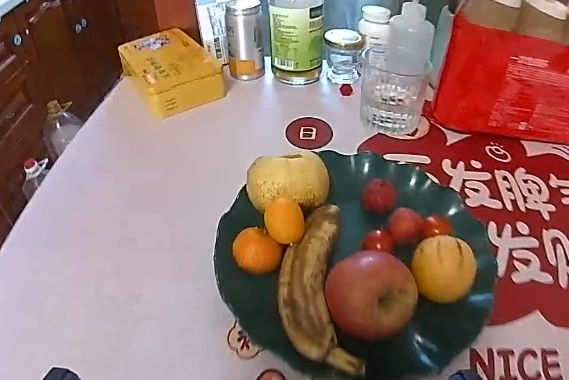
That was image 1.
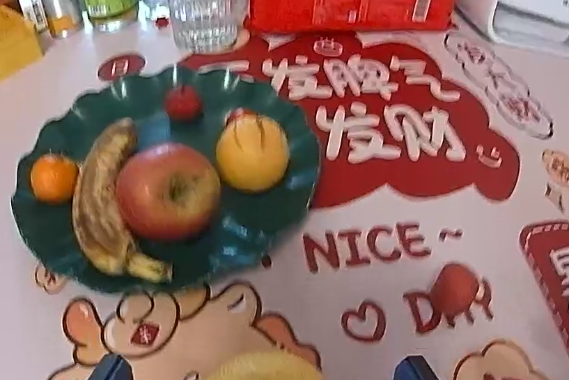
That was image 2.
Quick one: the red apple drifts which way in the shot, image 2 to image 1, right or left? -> right
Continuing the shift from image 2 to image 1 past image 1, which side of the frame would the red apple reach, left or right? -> right
